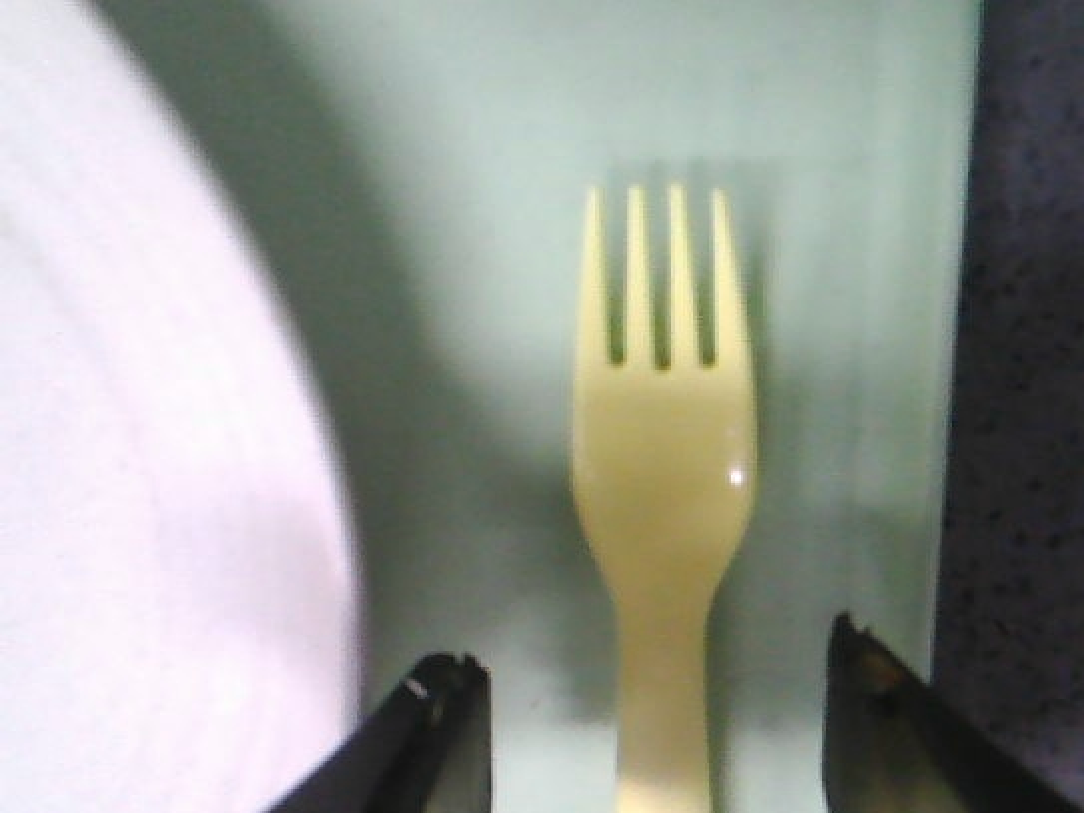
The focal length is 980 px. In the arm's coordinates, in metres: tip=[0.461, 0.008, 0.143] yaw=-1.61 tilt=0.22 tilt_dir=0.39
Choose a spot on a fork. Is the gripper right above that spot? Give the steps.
Fork: at (661, 596)
Going straight down, the gripper lands at: (672, 647)
Gap right in the image: about -0.001 m
Gap up in the image: about 0.007 m
Image right, in the arm's axes = (cos(yaw), sin(yaw)) = (cos(-1.61), sin(-1.61)) = (-0.039, -0.999)
Image up, in the arm's axes = (-sin(yaw), cos(yaw)) = (0.999, -0.039)
Move = gap right * image right + gap up * image up = -0.001 * (-0.039, -0.999) + 0.007 * (0.999, -0.039) = (0.007, 0.001) m
Target = tip + move = (0.461, 0.008) + (0.007, 0.001) = (0.468, 0.009) m
Length of the move = sqrt(0.007^2 + 0.001^2) = 0.007 m
Lined up (within 0.02 m)? 0.007 < 0.02, so yes
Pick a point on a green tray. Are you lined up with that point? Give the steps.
Green tray: at (839, 296)
Going straight down, the gripper lands at: (672, 647)
Gap right in the image: about 0.023 m
Gap up in the image: about 0.049 m
Image right, in the arm's axes = (cos(yaw), sin(yaw)) = (cos(-1.61), sin(-1.61)) = (-0.039, -0.999)
Image up, in the arm's axes = (-sin(yaw), cos(yaw)) = (0.999, -0.039)
Move = gap right * image right + gap up * image up = 0.023 * (-0.039, -0.999) + 0.049 * (0.999, -0.039) = (0.048, -0.025) m
Target = tip + move = (0.461, 0.008) + (0.048, -0.025) = (0.509, -0.017) m
Length of the move = sqrt(0.048^2 + (-0.025)^2) = 0.054 m
Lined up (within 0.02 m)? 0.054 >= 0.02, so no
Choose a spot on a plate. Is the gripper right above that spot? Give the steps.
Plate: at (140, 516)
Going straight down, the gripper lands at: (672, 647)
Gap right in the image: about -0.078 m
Gap up in the image: about 0.019 m
Image right, in the arm's axes = (cos(yaw), sin(yaw)) = (cos(-1.61), sin(-1.61)) = (-0.039, -0.999)
Image up, in the arm's axes = (-sin(yaw), cos(yaw)) = (0.999, -0.039)
Move = gap right * image right + gap up * image up = -0.078 * (-0.039, -0.999) + 0.019 * (0.999, -0.039) = (0.022, 0.077) m
Target = tip + move = (0.461, 0.008) + (0.022, 0.077) = (0.483, 0.085) m
Length of the move = sqrt(0.022^2 + 0.077^2) = 0.080 m
Lined up (within 0.02 m)? 0.080 >= 0.02, so no
